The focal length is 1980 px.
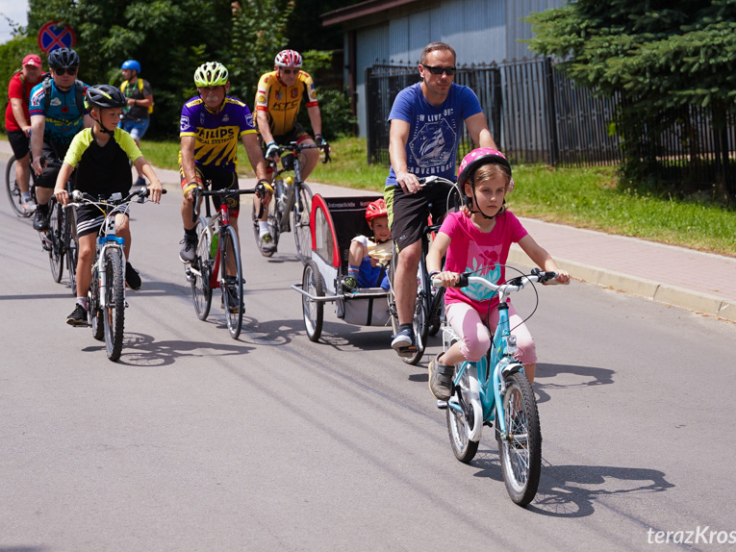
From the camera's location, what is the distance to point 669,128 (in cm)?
2944

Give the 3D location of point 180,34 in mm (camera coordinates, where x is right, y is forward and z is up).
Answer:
(-5206, 54840, 6715)

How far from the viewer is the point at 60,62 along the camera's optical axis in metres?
19.0

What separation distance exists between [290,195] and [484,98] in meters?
19.4

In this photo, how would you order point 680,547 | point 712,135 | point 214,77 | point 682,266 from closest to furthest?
point 680,547
point 214,77
point 682,266
point 712,135

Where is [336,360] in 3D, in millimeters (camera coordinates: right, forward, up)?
(-228, 14182, -604)

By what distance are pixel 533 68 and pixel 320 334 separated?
23.7 m

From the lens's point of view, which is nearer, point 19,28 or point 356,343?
point 356,343

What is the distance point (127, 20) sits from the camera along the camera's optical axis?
5426cm

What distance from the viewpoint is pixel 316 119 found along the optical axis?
73.5 feet

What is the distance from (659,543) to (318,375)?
5.52 meters

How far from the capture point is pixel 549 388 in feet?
41.9

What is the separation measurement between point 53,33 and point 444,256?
102 ft

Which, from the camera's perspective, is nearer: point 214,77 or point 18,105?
point 214,77

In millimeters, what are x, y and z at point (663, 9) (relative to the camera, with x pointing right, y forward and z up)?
(3932, 26283, 3555)

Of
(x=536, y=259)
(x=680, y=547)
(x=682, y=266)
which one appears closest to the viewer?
(x=680, y=547)

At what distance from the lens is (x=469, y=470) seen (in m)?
9.80

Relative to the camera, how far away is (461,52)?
1817 inches

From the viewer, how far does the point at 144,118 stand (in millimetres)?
37138

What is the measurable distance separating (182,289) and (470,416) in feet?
32.7

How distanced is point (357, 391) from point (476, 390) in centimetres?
316

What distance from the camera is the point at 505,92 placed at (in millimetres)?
39877

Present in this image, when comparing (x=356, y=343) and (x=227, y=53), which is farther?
(x=227, y=53)
